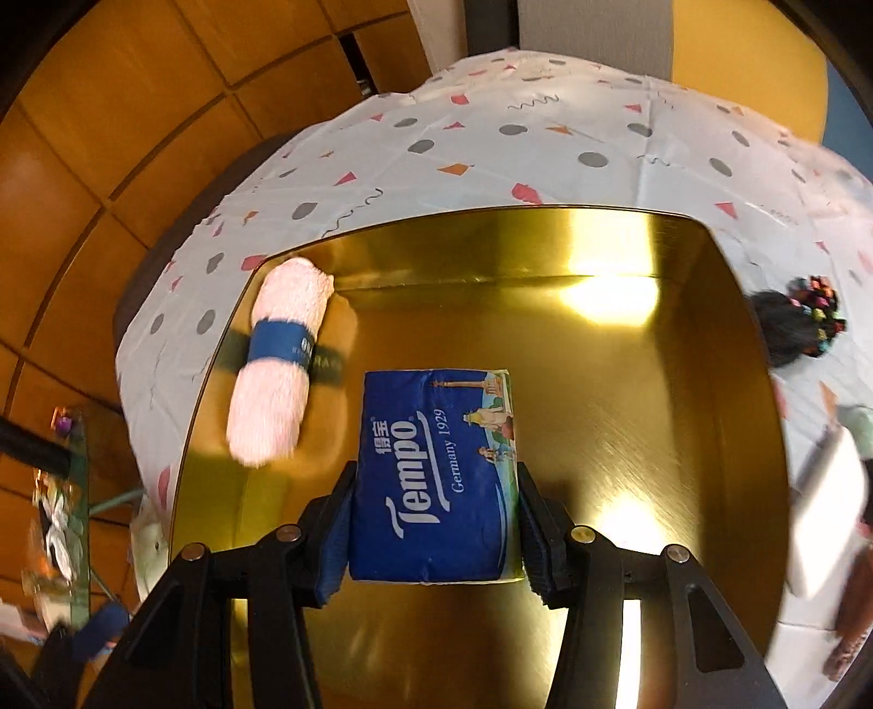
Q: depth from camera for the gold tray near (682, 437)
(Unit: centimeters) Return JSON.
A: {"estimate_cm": 13.1}
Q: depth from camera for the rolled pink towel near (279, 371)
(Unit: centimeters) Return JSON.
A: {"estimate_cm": 16.5}
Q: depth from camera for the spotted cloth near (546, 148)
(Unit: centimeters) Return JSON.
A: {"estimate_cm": 24.6}
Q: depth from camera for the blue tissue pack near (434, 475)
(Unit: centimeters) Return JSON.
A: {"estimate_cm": 9.7}
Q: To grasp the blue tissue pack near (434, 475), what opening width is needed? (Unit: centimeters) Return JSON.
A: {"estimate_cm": 4.8}
